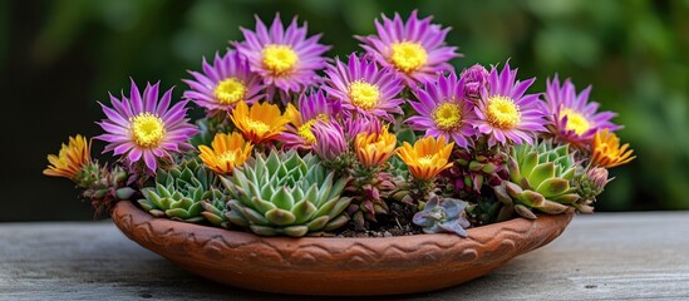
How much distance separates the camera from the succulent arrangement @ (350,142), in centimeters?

The depth is 82 cm.

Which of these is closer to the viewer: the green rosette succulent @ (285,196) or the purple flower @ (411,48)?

The green rosette succulent is closest.

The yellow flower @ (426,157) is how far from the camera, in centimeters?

About 83 cm from the camera.

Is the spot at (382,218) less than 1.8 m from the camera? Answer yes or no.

yes

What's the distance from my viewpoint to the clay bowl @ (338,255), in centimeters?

Approximately 79 cm.

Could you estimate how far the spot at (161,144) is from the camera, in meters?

I'd say 0.84 m.

